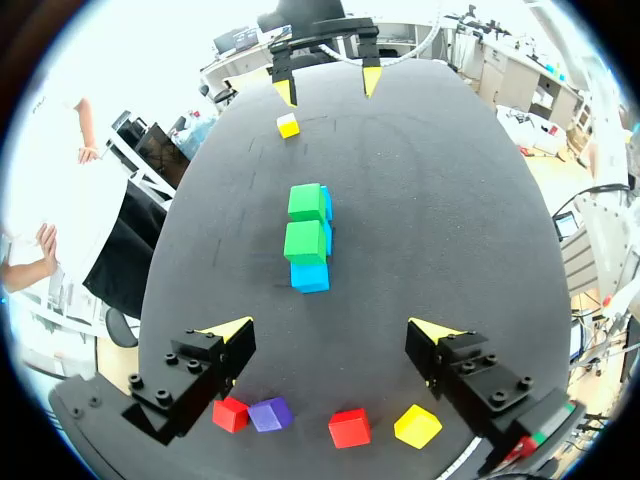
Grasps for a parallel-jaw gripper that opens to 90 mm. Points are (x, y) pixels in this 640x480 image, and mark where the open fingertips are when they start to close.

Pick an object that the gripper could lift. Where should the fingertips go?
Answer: [[276, 134], [303, 124]]

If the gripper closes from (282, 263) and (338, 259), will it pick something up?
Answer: Yes

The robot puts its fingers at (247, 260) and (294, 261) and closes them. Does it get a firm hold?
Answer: No

